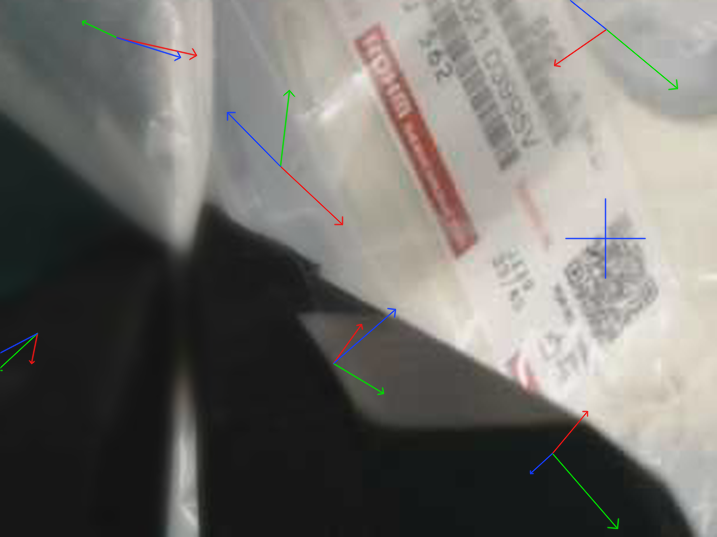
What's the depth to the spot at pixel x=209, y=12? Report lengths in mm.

165 mm.

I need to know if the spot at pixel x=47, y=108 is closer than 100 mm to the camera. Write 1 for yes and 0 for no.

0

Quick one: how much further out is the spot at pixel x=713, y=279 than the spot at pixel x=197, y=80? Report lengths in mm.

By about 56 mm.

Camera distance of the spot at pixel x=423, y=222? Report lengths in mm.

186 mm, roughly.

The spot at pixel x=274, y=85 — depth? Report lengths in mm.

It's about 174 mm away.

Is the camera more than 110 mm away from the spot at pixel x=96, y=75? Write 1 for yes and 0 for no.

1

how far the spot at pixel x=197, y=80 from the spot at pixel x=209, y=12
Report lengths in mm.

I get 8 mm.

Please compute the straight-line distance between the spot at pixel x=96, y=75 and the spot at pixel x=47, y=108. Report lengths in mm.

Approximately 7 mm.

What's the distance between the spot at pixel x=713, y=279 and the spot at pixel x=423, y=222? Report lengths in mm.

Close to 54 mm.

